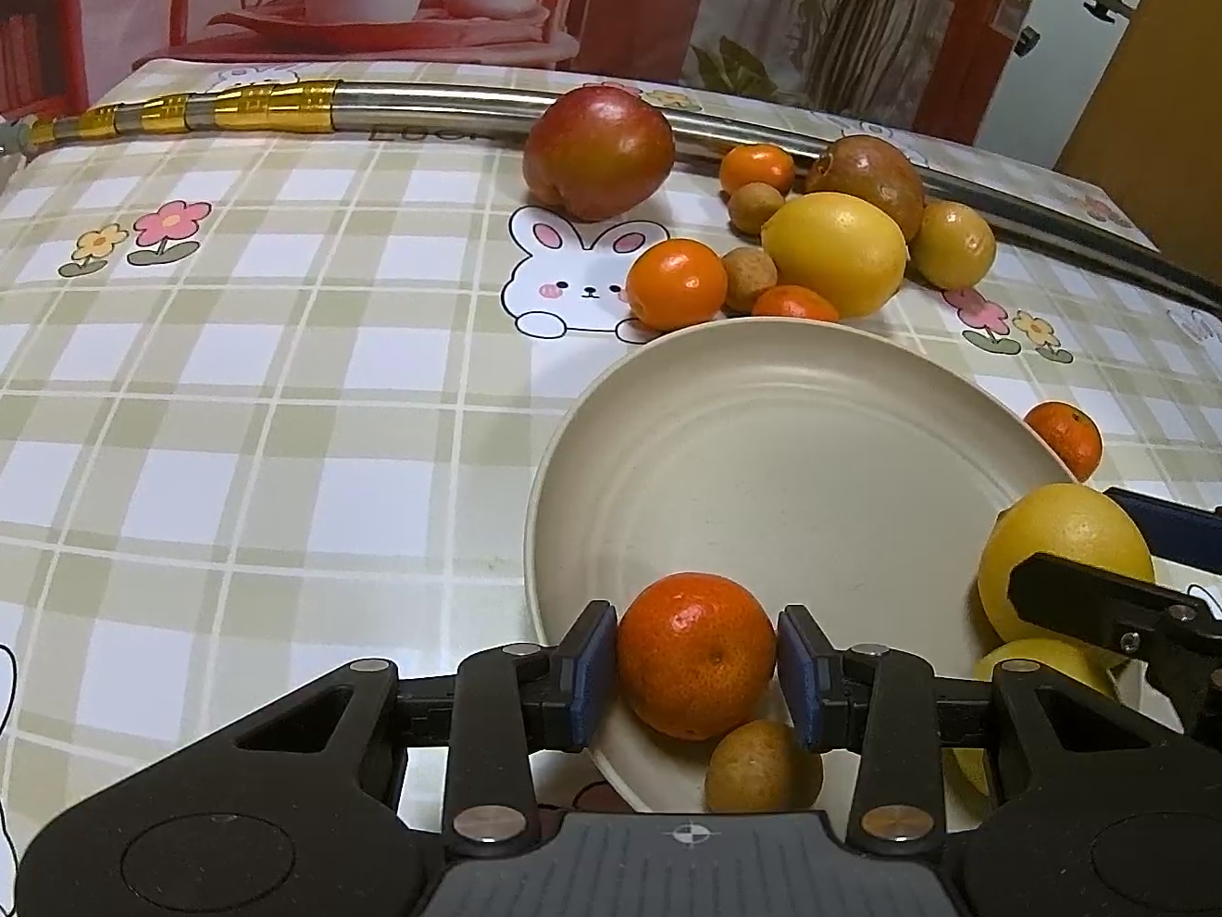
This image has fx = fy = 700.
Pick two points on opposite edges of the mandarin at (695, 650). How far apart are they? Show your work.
Real size: about 3.6 cm
Edges: (687, 742), (703, 573)
Apparent size = sqrt((703 - 687)^2 + (742 - 573)^2) = 170 px
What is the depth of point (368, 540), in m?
0.178
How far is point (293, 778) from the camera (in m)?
0.060
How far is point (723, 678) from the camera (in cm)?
13.4
